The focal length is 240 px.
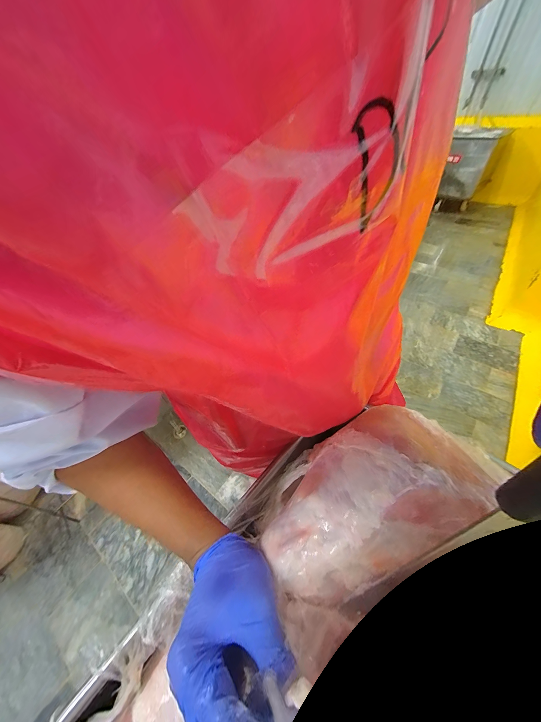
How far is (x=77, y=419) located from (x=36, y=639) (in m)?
1.216

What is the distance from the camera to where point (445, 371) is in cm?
148.5

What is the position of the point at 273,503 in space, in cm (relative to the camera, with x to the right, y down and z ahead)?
(0.5, 26.7, 45.6)

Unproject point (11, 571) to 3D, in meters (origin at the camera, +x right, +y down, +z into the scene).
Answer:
(-0.981, 0.796, 0.921)

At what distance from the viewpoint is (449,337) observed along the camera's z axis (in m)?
1.640

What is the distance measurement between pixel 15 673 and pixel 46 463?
3.876 ft

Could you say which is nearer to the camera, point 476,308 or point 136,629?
point 136,629

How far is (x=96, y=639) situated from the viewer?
1.031ft

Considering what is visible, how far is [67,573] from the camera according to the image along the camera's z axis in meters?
0.911

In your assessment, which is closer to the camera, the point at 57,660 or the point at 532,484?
the point at 532,484

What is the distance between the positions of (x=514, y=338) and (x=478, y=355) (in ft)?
1.128

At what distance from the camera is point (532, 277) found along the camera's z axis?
1608 mm

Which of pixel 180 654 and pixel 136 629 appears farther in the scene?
pixel 136 629

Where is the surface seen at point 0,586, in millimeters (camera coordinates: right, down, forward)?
(-990, 826, 894)

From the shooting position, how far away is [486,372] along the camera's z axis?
1.461m

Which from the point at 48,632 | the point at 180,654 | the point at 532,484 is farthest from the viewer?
the point at 48,632

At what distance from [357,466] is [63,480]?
302 mm

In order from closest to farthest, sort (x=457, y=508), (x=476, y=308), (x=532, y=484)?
(x=532, y=484)
(x=457, y=508)
(x=476, y=308)

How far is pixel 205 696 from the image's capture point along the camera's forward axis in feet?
0.474

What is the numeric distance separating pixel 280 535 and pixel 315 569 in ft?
0.128

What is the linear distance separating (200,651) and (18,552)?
1373 mm

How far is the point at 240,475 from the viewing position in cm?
111.9

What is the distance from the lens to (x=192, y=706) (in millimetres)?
146
